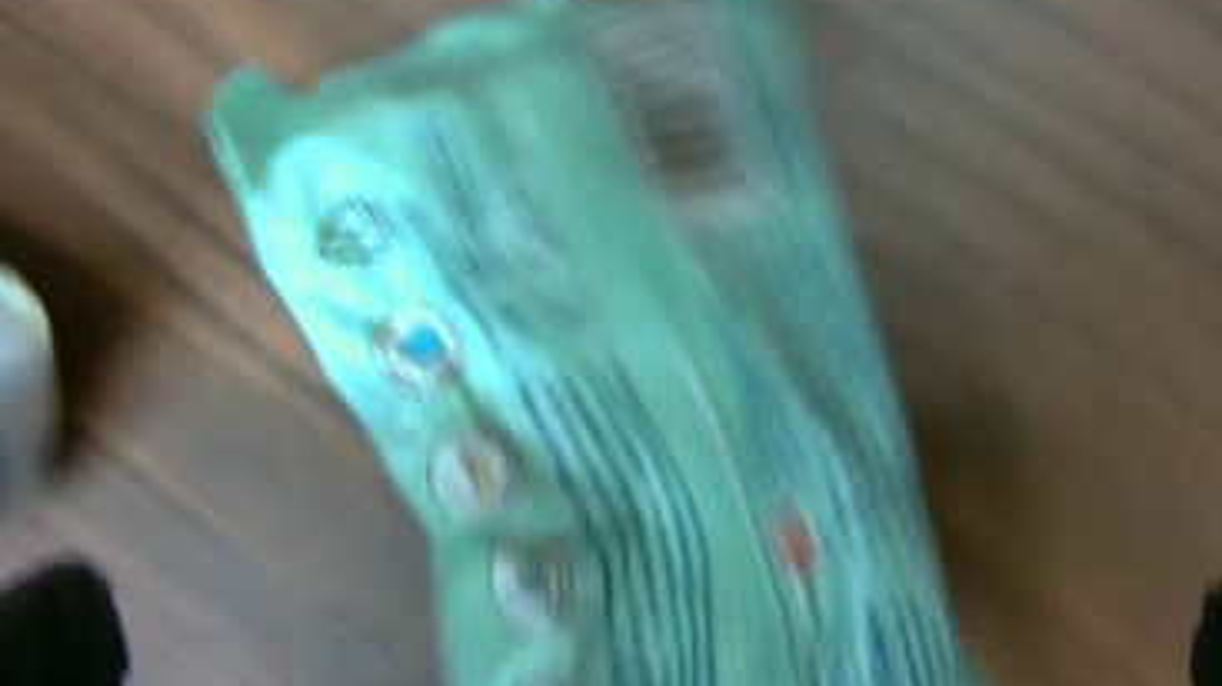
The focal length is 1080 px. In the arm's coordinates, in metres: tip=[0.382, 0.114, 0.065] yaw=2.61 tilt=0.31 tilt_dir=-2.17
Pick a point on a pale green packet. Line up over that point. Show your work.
Pale green packet: at (710, 677)
Where the gripper would land: (676, 449)
Error right in the picture ≈ 0.005 m
Error up in the picture ≈ -0.030 m
Picture right, in the arm's axes = (cos(yaw), sin(yaw)) = (cos(2.61), sin(2.61)) = (-0.862, 0.507)
Picture up, in the arm's axes = (-sin(yaw), cos(yaw)) = (-0.507, -0.862)
Move = error right * picture right + error up * picture up = 0.005 * (-0.862, 0.507) + (-0.030) * (-0.507, -0.862) = (0.011, 0.028) m
New position = tip + move = (0.382, 0.114) + (0.011, 0.028) = (0.393, 0.142) m
Length of the move = sqrt(0.011^2 + 0.028^2) = 0.030 m
Lined up already (within 0.02 m)? 0.030 >= 0.02, so no
